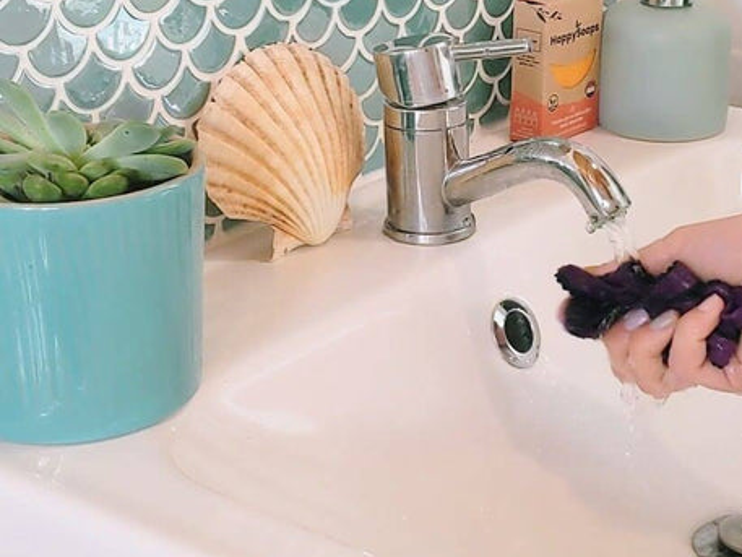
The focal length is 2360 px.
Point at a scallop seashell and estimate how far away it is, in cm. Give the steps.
Position in the image: (283, 143)
Opposite edges: (273, 46), (294, 247)
Apparent size = sqrt((294 - 273)**2 + (247 - 46)**2) = 202 px
Real size ~ 12.0 cm
Depth = focal length * real size / apparent size = 2360 * 12.0 / 202 = 140.2 cm
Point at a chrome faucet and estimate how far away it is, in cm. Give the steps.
Position in the image: (447, 138)
Opposite edges: (379, 86), (599, 226)
Apparent size = sqrt((599 - 379)**2 + (226 - 86)**2) = 261 px
Real size ~ 15.8 cm
Depth = focal length * real size / apparent size = 2360 * 15.8 / 261 = 142.9 cm
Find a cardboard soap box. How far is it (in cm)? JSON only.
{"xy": [557, 62], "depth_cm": 161.2}
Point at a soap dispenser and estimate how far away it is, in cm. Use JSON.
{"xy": [664, 57], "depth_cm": 162.3}
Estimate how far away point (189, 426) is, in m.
1.230
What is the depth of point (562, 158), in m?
1.350
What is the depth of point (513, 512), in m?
1.346
